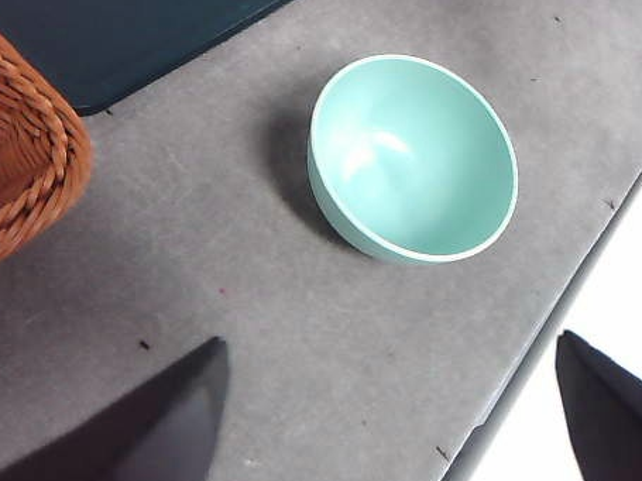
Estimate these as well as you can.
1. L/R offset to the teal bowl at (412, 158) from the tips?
Right: 1.0 cm
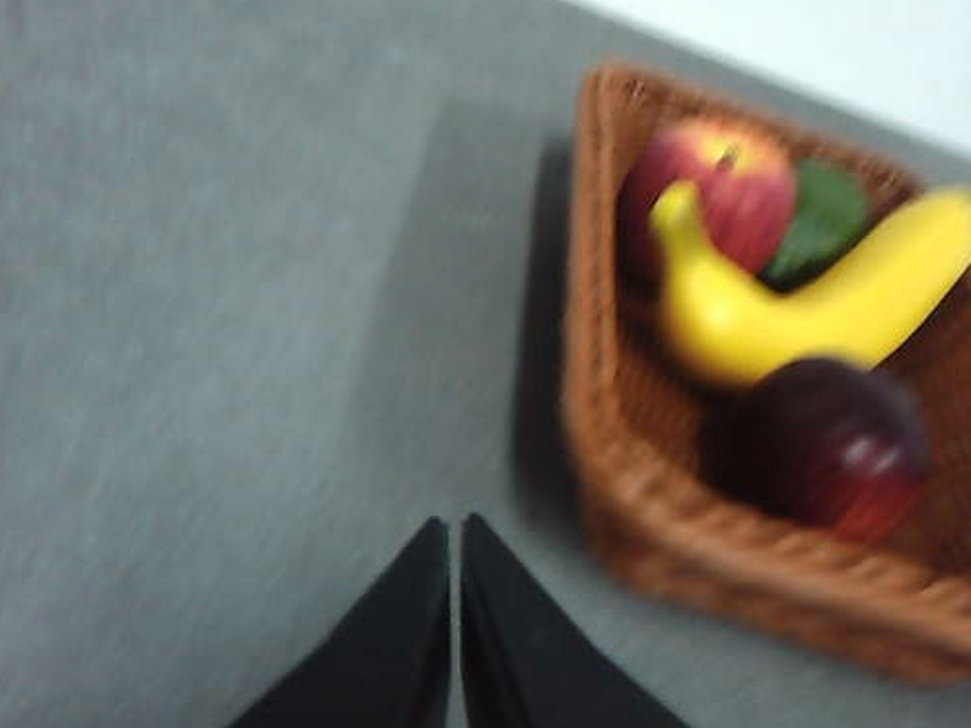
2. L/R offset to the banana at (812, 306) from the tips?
Right: 13.4 cm
